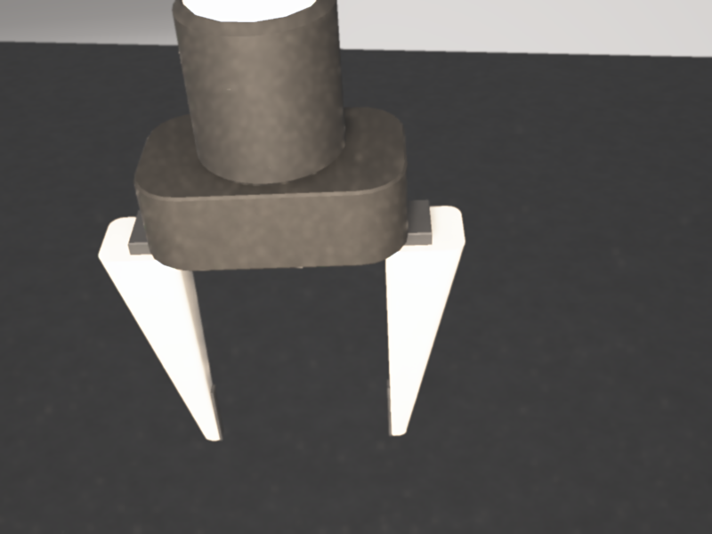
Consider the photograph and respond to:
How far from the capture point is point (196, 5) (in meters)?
0.295

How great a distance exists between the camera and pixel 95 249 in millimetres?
2796

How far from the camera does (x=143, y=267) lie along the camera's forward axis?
0.362m

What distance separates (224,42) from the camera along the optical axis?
29.2cm

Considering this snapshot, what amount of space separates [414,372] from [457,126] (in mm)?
3297

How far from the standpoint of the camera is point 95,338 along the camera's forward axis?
2.387 metres

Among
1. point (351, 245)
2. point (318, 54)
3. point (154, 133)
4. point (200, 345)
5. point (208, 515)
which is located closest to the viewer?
point (318, 54)

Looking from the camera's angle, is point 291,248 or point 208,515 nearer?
point 291,248

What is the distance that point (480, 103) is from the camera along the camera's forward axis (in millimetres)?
3852

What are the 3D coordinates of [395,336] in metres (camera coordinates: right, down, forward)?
(0.016, 0.029, 0.390)

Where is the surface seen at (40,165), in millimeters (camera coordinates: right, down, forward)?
(-1103, -353, 3338)

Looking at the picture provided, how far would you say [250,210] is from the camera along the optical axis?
32.6cm

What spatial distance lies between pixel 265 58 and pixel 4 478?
185.4 cm

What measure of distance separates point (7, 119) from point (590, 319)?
245.8cm

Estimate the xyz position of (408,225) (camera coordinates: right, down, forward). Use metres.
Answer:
(0.019, -0.015, 0.352)

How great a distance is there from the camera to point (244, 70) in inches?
11.69

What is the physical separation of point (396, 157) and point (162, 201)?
0.083 metres

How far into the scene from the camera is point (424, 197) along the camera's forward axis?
10.138 feet

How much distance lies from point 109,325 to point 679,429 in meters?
1.397

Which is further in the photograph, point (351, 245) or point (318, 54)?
point (351, 245)

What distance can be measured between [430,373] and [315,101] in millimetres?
1968

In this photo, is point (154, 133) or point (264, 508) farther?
point (264, 508)

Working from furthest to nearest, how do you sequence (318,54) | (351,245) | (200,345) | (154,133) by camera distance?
1. (200,345)
2. (154,133)
3. (351,245)
4. (318,54)
